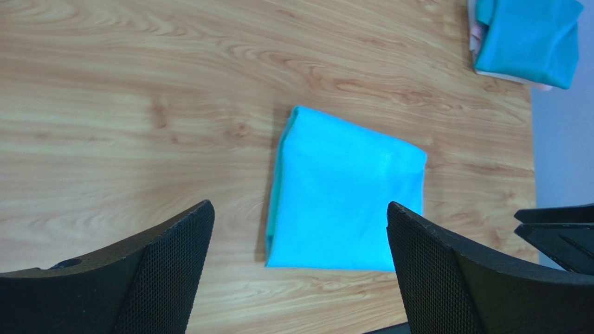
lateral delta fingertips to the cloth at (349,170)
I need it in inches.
2.5 inches to the right
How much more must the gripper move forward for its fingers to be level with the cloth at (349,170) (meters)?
0.179 meters
